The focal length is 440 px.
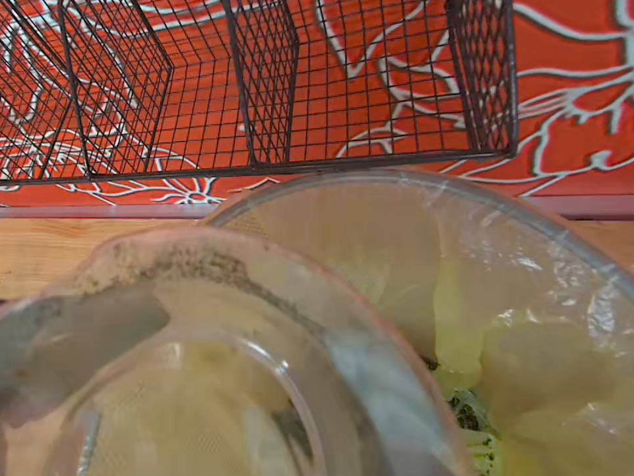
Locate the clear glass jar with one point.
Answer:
[183, 417]

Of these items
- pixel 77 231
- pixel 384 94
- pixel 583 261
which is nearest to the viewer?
pixel 583 261

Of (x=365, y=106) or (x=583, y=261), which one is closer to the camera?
(x=583, y=261)

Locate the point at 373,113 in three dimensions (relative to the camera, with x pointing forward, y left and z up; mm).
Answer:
(459, -51, 115)

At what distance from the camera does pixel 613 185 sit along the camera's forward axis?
21.41 inches

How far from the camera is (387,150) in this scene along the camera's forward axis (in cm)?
50.1

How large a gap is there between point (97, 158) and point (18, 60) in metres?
0.17

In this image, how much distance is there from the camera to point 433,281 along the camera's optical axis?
0.30m

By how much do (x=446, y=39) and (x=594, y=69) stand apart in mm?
115

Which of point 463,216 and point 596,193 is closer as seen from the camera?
point 463,216

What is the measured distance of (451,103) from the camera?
44.2 centimetres

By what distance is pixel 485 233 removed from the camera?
25.1 cm

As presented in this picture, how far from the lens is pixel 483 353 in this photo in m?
0.32

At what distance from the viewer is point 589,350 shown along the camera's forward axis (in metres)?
0.24

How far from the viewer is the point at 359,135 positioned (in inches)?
19.14

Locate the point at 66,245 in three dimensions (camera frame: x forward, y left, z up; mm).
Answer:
(639, 398, -15)

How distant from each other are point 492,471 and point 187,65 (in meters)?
0.42

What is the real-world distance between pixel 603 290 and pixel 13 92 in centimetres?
54.7
